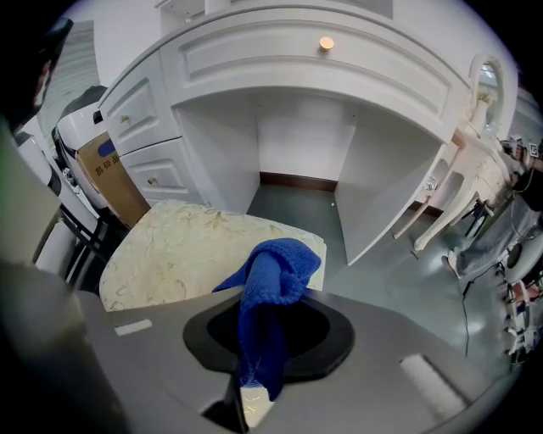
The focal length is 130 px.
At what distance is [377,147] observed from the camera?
0.374 metres

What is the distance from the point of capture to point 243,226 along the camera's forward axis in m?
0.171

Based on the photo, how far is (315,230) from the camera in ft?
2.303

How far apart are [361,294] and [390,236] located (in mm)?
465

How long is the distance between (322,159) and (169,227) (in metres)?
0.870

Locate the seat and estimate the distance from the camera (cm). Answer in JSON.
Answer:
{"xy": [177, 245], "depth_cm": 15.0}

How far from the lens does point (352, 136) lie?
1.980 feet

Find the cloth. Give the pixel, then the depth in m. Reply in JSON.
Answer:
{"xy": [270, 288], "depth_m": 0.071}

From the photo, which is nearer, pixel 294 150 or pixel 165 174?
pixel 165 174

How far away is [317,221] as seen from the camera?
2.430 feet

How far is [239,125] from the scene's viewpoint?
484mm

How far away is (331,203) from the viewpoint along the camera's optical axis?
83.9 centimetres

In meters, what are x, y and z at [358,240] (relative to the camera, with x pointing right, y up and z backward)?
(0.382, -0.090, -0.498)

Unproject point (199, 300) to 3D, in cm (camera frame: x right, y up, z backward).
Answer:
(-4.5, -5.0, -6.6)

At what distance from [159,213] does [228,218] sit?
0.145 meters

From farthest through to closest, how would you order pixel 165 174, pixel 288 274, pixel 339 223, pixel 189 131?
1. pixel 339 223
2. pixel 165 174
3. pixel 189 131
4. pixel 288 274

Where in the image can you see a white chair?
[476,161]

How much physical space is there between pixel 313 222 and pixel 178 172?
690 mm

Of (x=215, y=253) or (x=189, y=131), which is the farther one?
(x=189, y=131)

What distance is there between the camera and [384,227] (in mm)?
335
